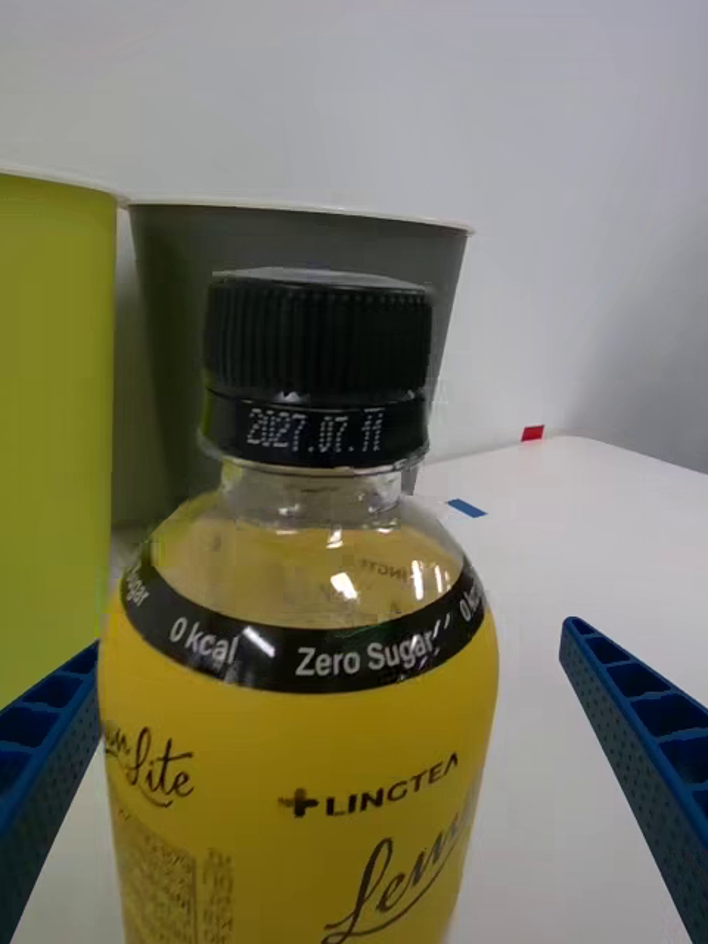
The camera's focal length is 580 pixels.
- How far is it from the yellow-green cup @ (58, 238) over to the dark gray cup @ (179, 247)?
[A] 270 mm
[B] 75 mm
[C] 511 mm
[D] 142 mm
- B
